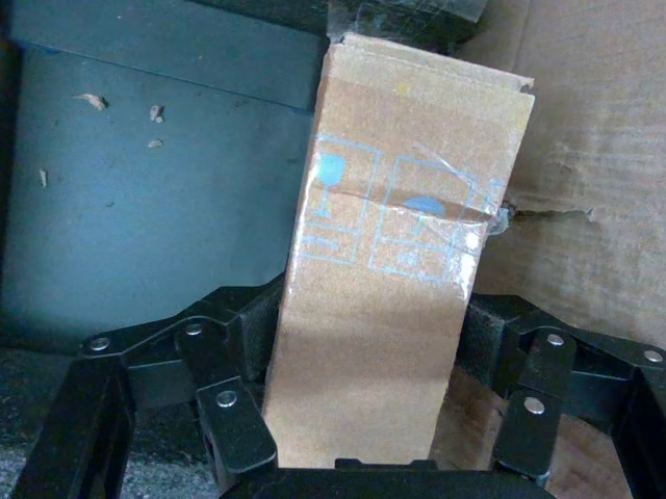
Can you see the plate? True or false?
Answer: False
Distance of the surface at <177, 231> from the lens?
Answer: Maybe 0.281 m.
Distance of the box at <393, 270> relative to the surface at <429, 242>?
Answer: Estimated: 0.012 m.
